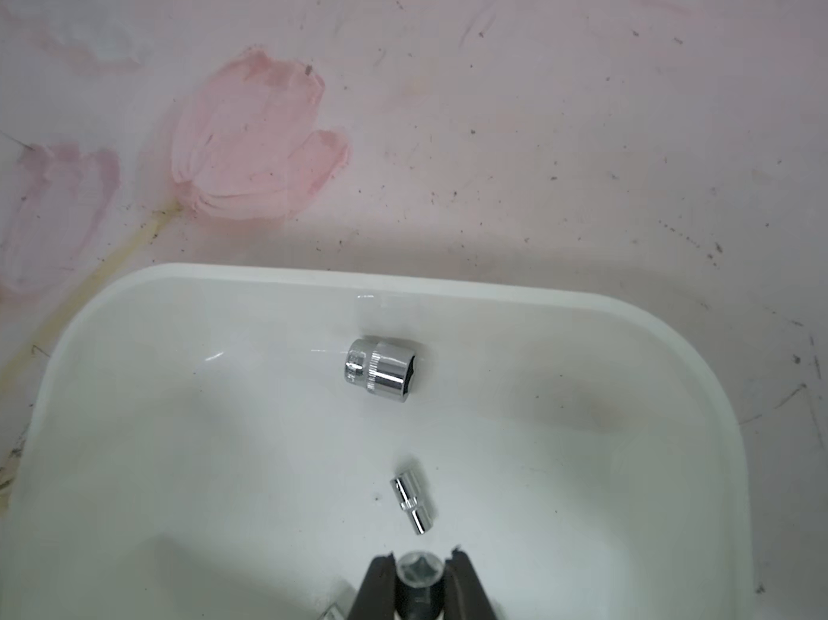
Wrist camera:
width of the shiny chrome socket @ (378, 364) in scene = 3.2 centimeters.
